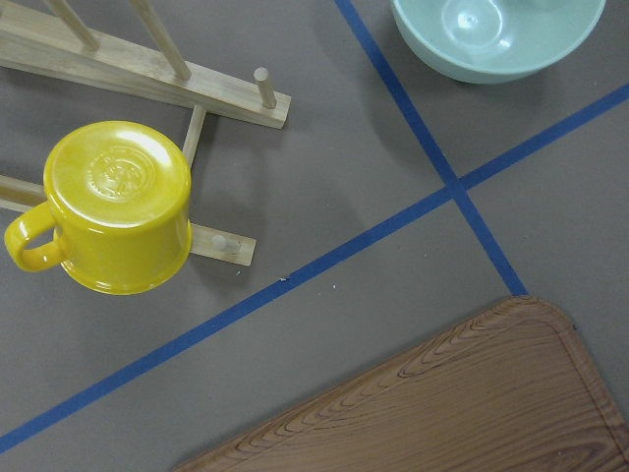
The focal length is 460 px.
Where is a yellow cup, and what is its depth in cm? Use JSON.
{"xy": [116, 177], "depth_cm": 21.5}
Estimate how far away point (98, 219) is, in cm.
20.7
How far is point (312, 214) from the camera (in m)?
0.318
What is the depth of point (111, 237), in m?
0.211
